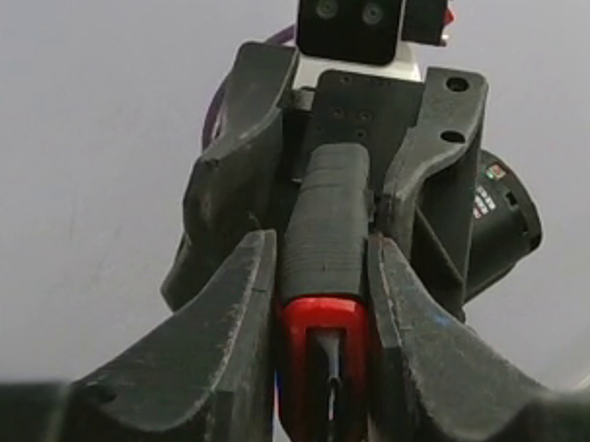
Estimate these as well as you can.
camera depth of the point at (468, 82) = 258 mm
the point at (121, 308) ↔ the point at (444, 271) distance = 612 mm
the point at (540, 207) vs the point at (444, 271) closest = the point at (444, 271)
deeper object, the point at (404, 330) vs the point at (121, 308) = the point at (121, 308)
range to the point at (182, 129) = 766 mm
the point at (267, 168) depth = 238 mm
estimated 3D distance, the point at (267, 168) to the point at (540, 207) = 632 mm
